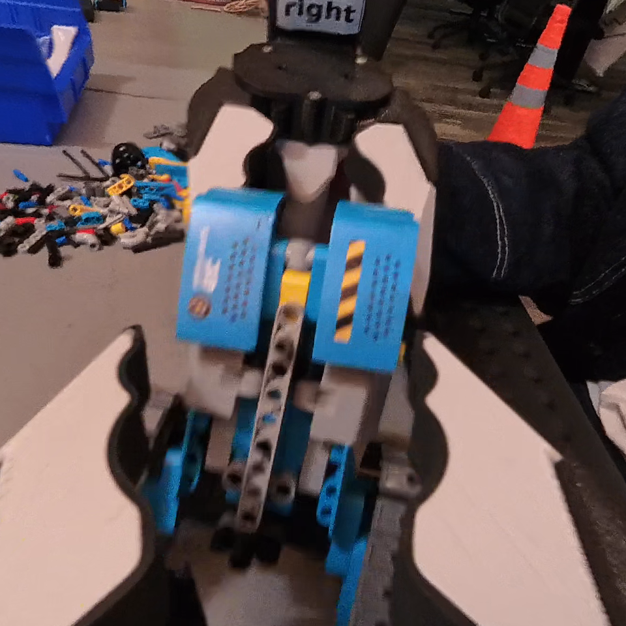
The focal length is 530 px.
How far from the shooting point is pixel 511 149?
15.91 inches

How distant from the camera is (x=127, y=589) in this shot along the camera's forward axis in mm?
62

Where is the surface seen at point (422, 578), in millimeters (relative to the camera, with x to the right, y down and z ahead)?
(14, 36, 67)

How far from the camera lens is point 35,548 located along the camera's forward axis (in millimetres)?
68

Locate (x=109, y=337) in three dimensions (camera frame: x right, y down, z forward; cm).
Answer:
(-12.9, 1.9, 32.4)

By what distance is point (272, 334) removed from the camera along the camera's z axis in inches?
6.00

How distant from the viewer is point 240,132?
0.22 meters

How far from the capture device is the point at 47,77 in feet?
1.59

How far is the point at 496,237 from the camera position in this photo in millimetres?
374

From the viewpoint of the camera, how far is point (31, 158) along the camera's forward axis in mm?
500

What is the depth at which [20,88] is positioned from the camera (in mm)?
486
